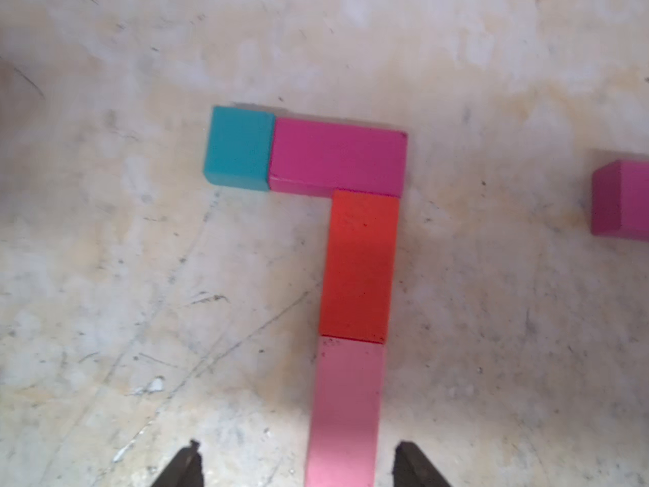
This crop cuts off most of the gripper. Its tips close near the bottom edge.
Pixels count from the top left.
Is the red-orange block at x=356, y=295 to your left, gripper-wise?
no
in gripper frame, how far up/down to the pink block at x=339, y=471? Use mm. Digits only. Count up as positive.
-42
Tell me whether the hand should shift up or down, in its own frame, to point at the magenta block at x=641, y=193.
up
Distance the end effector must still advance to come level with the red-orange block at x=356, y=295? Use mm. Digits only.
67
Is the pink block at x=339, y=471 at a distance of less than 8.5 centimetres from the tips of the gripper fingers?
yes
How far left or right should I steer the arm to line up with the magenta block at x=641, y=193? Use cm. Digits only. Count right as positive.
15.0
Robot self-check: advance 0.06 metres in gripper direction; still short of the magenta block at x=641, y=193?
yes
